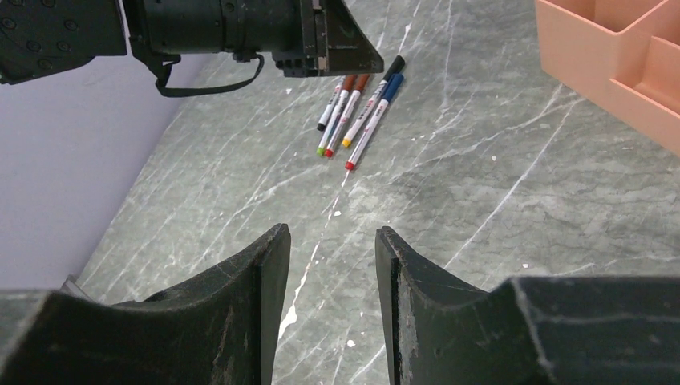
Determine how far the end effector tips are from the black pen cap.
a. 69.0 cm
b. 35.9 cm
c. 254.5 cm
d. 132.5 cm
b.
